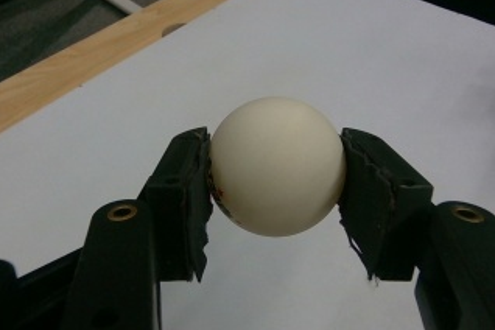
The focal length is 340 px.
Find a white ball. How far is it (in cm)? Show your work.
Pixel: (277, 161)
Opposite edges: (277, 98), (277, 235)
Apparent size = 235 - 98 = 137 px
Actual size ≈ 3.9 cm
Depth = focal length * actual size / apparent size = 340 * 3.9 / 137 = 9.7 cm
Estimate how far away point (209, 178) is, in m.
0.10
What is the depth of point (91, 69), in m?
0.39
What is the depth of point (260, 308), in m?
0.21
